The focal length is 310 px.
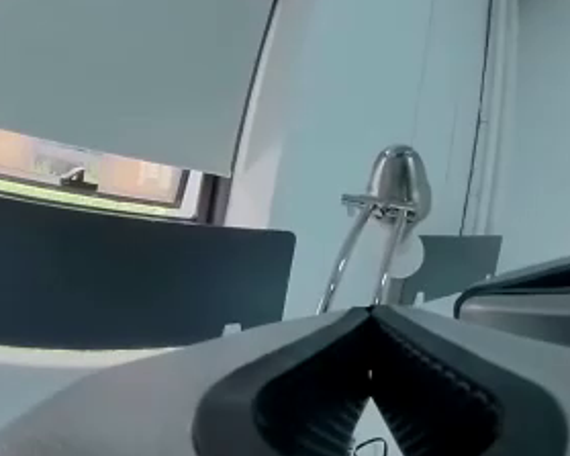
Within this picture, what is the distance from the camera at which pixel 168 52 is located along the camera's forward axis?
0.702m

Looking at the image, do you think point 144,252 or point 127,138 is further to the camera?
point 127,138

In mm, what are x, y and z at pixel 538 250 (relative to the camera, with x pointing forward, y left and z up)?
(1226, -1238, -176)

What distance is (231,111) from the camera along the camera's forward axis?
0.830m

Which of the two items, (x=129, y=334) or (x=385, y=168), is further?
(x=129, y=334)

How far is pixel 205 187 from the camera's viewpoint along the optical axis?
0.921 metres

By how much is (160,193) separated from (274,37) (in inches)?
25.06

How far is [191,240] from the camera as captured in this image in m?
0.579

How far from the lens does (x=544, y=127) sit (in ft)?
3.793

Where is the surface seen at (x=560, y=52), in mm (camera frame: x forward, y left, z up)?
(1029, -1446, 909)

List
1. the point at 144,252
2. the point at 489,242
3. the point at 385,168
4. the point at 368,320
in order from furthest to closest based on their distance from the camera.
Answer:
the point at 489,242 → the point at 144,252 → the point at 385,168 → the point at 368,320

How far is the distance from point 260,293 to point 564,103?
1.678 metres

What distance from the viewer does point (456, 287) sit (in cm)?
111.0

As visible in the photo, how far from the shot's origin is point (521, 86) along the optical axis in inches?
48.21

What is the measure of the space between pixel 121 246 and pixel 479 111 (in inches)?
59.83

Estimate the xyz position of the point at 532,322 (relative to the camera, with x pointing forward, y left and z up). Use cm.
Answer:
(8.4, -8.0, -3.7)

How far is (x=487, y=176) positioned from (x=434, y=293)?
659mm

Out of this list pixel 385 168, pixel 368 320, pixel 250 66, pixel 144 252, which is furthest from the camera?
pixel 250 66

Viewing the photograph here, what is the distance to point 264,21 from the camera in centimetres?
79.5

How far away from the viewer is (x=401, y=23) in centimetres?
83.0

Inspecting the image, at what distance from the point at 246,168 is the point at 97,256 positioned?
0.446 metres

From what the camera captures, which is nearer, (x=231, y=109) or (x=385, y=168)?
(x=385, y=168)

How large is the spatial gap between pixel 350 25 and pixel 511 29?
1262 mm
